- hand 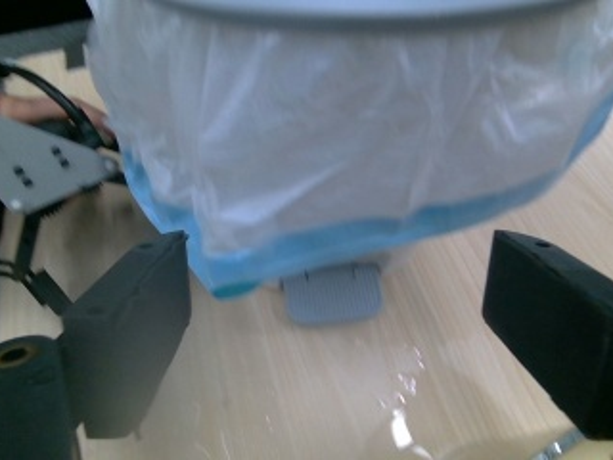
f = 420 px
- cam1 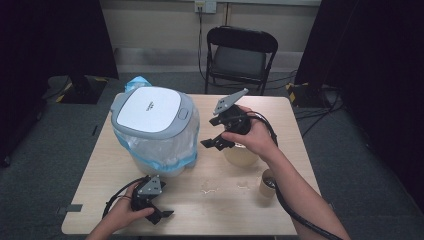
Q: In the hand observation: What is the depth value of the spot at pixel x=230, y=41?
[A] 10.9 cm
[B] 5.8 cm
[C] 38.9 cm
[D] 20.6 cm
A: [A] 10.9 cm
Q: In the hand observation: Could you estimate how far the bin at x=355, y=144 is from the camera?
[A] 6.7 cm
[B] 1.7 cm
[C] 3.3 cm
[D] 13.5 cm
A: [D] 13.5 cm
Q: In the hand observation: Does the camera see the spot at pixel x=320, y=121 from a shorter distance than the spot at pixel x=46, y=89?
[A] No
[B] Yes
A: [B] Yes
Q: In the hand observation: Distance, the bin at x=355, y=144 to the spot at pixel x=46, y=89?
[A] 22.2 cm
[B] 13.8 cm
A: [A] 22.2 cm
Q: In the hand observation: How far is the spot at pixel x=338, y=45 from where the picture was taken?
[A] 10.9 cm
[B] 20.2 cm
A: [A] 10.9 cm
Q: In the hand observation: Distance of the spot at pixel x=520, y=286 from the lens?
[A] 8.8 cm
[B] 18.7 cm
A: [A] 8.8 cm
